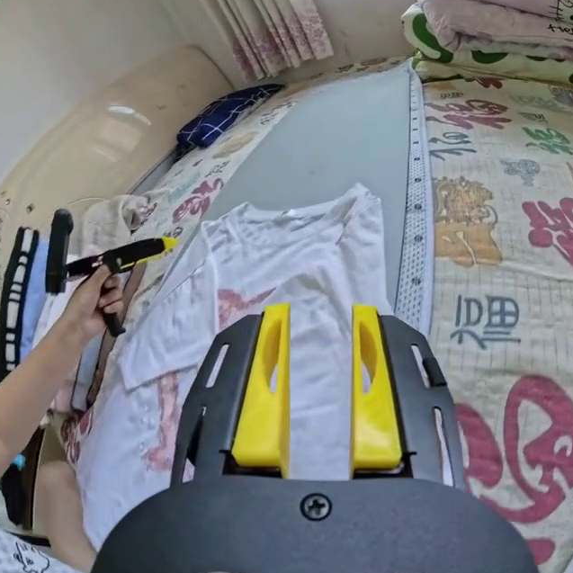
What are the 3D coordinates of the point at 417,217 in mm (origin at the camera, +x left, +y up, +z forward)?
(-173, 97, 307)

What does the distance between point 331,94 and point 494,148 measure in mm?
718

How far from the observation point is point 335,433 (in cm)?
20.4

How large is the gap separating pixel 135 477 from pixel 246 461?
34.9 centimetres

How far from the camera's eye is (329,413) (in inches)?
8.58

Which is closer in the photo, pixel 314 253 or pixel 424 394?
pixel 424 394

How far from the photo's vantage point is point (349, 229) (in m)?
0.340

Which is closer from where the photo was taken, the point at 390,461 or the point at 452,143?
the point at 390,461

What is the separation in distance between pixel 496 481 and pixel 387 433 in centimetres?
20.2

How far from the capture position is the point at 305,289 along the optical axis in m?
0.315

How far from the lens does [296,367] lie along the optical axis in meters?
0.262

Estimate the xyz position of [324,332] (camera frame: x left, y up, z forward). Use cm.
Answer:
(-4.0, -4.9, 27.0)

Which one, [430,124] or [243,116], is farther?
[243,116]

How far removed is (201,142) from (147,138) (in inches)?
16.15

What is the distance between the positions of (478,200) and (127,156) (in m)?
1.529

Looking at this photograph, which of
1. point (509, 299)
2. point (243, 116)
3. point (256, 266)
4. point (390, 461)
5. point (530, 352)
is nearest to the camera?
point (390, 461)

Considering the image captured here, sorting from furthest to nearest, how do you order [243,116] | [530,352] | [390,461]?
1. [243,116]
2. [530,352]
3. [390,461]

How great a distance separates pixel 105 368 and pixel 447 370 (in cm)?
66.2

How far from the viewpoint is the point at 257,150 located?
70.3 centimetres

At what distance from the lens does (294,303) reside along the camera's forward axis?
1.015 feet

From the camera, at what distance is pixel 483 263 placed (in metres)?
0.236

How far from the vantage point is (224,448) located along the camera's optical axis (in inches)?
2.32

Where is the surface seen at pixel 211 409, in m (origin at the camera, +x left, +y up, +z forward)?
(0.024, -0.037, 0.070)
